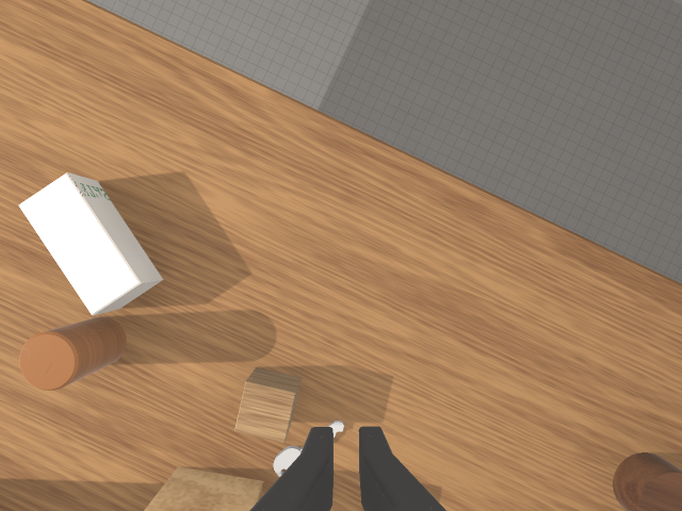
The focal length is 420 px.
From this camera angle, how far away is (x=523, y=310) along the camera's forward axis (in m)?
0.254

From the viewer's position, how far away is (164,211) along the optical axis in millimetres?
255

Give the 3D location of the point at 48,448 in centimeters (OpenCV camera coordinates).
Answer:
(-17.9, 11.8, 25.7)

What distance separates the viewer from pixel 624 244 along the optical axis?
99.4cm

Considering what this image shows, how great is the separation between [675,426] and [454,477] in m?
0.137

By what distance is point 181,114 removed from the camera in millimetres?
254

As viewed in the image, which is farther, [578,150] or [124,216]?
[578,150]

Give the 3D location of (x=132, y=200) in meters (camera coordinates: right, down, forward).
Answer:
(-0.126, -0.033, 0.255)

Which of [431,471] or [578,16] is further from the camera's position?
[578,16]

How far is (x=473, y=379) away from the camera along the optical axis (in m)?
0.254

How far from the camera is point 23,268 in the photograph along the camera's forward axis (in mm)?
256

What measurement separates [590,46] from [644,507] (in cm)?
107.3

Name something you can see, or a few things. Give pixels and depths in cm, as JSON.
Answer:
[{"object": "cylinder", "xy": [648, 483], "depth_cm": 23.1}, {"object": "block", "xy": [268, 405], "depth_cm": 22.7}, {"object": "box", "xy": [91, 243], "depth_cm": 22.6}]

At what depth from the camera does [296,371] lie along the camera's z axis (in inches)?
10.05

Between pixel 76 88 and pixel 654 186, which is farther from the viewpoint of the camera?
pixel 654 186

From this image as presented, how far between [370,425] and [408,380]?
36 mm

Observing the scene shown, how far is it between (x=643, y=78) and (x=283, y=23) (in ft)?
2.810

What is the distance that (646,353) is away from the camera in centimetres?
25.3
